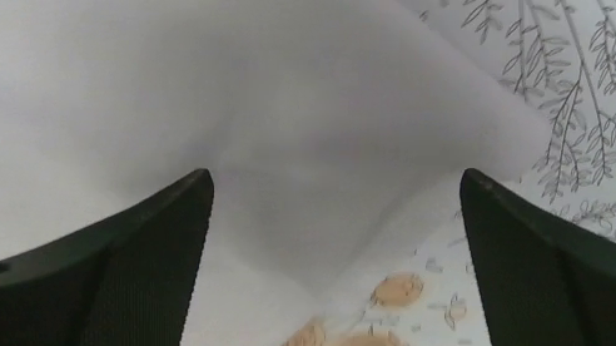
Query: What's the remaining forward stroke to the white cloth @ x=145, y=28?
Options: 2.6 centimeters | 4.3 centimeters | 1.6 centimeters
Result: 2.6 centimeters
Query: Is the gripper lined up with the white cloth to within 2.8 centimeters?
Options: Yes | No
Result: No
